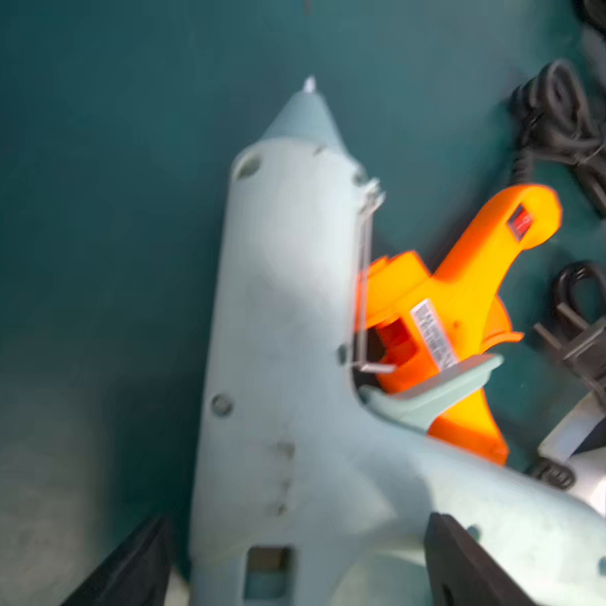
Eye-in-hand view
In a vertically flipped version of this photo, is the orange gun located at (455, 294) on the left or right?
right
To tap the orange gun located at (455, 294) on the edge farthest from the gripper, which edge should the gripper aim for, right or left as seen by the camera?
right
